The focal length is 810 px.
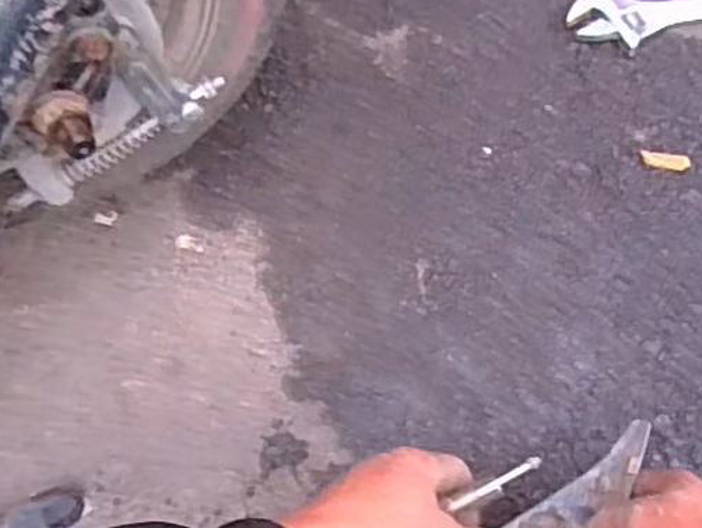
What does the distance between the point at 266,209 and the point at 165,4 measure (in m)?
0.204

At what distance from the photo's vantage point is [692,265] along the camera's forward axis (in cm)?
62.5

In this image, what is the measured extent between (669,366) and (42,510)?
47.6 cm

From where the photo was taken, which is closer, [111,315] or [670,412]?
[670,412]

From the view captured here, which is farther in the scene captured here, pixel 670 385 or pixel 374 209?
pixel 374 209

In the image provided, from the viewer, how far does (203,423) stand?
655mm

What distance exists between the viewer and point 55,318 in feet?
2.309

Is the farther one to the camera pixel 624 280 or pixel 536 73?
pixel 536 73

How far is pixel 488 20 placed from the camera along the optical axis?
0.726 meters

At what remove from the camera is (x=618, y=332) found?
61.7 centimetres

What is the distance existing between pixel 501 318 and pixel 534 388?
0.063 meters

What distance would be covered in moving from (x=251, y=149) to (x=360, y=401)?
234 millimetres

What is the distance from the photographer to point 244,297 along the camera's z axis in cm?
67.8

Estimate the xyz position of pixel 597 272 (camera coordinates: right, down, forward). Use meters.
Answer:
(0.202, 0.006, 0.637)

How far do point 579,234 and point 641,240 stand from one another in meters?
0.051

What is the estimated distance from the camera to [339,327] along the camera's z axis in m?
0.659

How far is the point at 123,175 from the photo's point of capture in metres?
0.605

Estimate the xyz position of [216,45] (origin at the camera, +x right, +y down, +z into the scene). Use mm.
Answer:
(-78, -135, 551)

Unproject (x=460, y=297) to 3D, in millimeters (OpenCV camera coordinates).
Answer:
(90, 28, 650)

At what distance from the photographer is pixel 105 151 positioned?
20.81 inches

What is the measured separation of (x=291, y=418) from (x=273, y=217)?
16.6 centimetres
